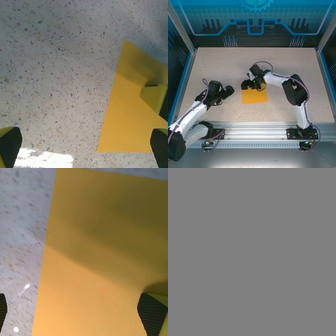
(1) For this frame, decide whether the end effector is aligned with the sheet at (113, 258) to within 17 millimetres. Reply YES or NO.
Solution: NO.
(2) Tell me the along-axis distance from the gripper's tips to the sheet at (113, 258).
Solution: ~16 millimetres.
